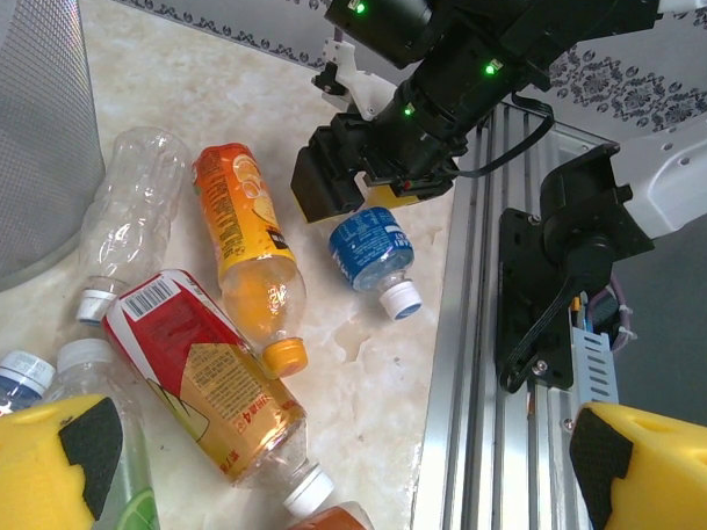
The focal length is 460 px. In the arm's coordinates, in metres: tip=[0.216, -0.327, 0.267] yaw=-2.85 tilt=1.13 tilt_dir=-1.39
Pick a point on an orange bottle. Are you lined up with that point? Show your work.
Orange bottle: at (239, 234)
Going straight down, the gripper lands: below the picture
Offset right in the picture ≈ -0.040 m
Offset up in the picture ≈ 0.197 m
Picture right, in the arm's axes = (cos(yaw), sin(yaw)) = (cos(-2.85), sin(-2.85)) = (-0.958, -0.287)
Picture up, in the arm's axes = (-sin(yaw), cos(yaw)) = (0.287, -0.958)
Move = offset right · picture right + offset up · picture up = -0.040 · (-0.958, -0.287) + 0.197 · (0.287, -0.958) = (0.095, -0.177) m
Target = tip + move = (0.216, -0.327) + (0.095, -0.177) = (0.311, -0.504) m
Length of the move = √(0.095² + (-0.177)²) = 0.201 m
Lined up (within 0.02 m)? 0.201 ≥ 0.02, so no
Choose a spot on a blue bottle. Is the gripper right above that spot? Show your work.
Blue bottle: at (372, 251)
Going straight down, the gripper lands: below the picture
Offset right in the picture ≈ 0.064 m
Offset up in the picture ≈ 0.199 m
Picture right, in the arm's axes = (cos(yaw), sin(yaw)) = (cos(-2.85), sin(-2.85)) = (-0.958, -0.287)
Picture up, in the arm's axes = (-sin(yaw), cos(yaw)) = (0.287, -0.958)
Move = offset right · picture right + offset up · picture up = 0.064 · (-0.958, -0.287) + 0.199 · (0.287, -0.958) = (-0.004, -0.209) m
Target = tip + move = (0.216, -0.327) + (-0.004, -0.209) = (0.212, -0.536) m
Length of the move = √((-0.004)² + (-0.209)²) = 0.209 m
Lined up (within 0.02 m)? 0.209 ≥ 0.02, so no
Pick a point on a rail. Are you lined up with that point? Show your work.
Rail: at (466, 357)
Going straight down, the gripper lands: below the picture
Offset right in the picture ≈ 0.167 m
Offset up in the picture ≈ 0.147 m
Picture right, in the arm's axes = (cos(yaw), sin(yaw)) = (cos(-2.85), sin(-2.85)) = (-0.958, -0.287)
Picture up, in the arm's axes = (-sin(yaw), cos(yaw)) = (0.287, -0.958)
Move = offset right · picture right + offset up · picture up = 0.167 · (-0.958, -0.287) + 0.147 · (0.287, -0.958) = (-0.118, -0.189) m
Target = tip + move = (0.216, -0.327) + (-0.118, -0.189) = (0.098, -0.516) m
Length of the move = √((-0.118)² + (-0.189)²) = 0.223 m
Lined up (within 0.02 m)? 0.223 ≥ 0.02, so no
